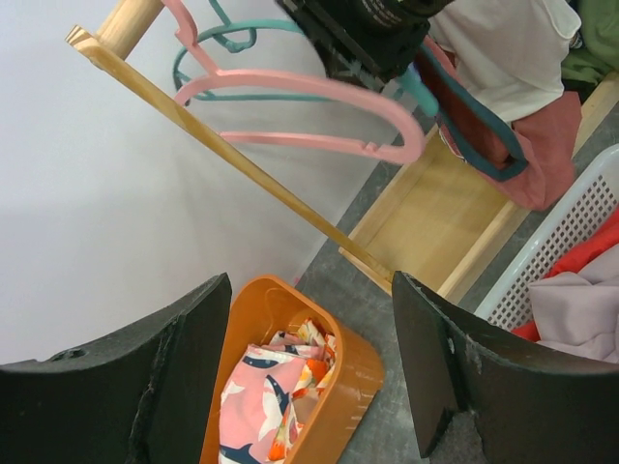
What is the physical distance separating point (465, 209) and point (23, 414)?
2.297 feet

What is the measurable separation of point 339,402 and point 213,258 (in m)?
0.363

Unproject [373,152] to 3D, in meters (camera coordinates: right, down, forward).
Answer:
(0.054, -0.074, 0.348)

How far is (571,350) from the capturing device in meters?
0.406

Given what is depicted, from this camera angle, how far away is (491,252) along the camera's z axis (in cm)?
59.3

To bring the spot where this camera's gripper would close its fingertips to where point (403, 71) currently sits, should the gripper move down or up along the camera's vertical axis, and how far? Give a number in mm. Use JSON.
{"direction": "up", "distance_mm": 134}

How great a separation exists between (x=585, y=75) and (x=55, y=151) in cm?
78.3

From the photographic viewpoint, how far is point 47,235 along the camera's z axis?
0.564 metres

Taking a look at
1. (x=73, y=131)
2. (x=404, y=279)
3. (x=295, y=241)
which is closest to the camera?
(x=404, y=279)

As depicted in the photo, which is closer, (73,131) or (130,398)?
(130,398)

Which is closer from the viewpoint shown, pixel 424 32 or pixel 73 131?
pixel 424 32

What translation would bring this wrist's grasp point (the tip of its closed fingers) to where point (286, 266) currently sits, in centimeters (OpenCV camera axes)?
(-6.1, 5.6, 69.6)

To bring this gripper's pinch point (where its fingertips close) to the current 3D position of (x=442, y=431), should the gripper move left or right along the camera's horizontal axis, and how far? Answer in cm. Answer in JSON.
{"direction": "right", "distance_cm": 3.3}

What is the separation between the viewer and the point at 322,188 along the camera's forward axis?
82.1 cm

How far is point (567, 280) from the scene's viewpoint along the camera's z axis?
439mm

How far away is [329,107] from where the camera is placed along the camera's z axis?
0.758 meters

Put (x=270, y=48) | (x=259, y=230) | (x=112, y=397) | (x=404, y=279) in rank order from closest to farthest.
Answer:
1. (x=112, y=397)
2. (x=404, y=279)
3. (x=270, y=48)
4. (x=259, y=230)

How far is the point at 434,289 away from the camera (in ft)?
2.118

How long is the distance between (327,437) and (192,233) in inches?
16.13

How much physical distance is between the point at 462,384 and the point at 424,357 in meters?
0.028

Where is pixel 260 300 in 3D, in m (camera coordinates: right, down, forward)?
(-0.103, 0.127, 0.718)

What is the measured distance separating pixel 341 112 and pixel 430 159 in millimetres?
204

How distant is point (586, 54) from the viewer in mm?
549

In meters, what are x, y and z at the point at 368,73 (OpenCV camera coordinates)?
(0.039, -0.114, 0.271)

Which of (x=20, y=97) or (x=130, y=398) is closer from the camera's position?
(x=130, y=398)

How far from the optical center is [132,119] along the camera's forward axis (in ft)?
1.876

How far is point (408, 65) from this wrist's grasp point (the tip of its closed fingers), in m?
0.197
